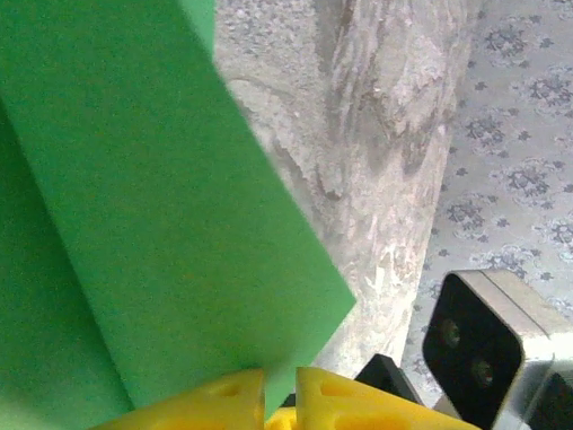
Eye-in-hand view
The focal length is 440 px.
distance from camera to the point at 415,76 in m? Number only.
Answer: 0.31
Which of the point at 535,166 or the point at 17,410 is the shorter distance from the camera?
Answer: point at 17,410
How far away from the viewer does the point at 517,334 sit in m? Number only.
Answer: 0.12
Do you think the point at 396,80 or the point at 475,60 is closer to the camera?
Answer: point at 396,80
